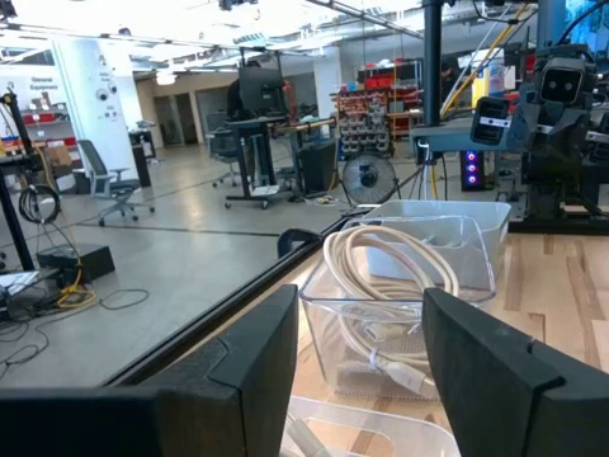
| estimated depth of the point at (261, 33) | 4.63 meters |
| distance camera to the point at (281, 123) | 3.67 meters |
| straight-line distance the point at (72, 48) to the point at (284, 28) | 2.14 meters |
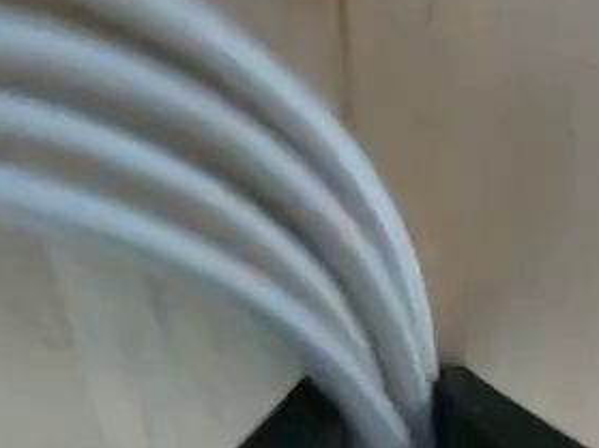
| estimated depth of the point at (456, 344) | 0.10 meters |
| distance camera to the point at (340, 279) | 0.09 meters |
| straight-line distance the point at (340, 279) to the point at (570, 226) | 0.03 meters |
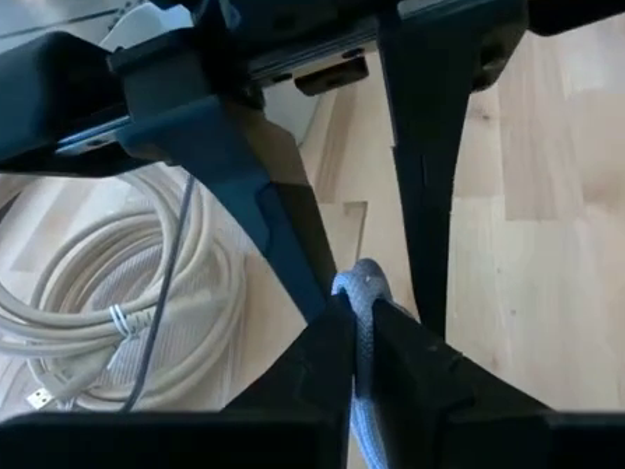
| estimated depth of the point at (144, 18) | 0.44 meters |
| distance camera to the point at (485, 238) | 0.26 meters |
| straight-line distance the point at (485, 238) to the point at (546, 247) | 0.03 meters |
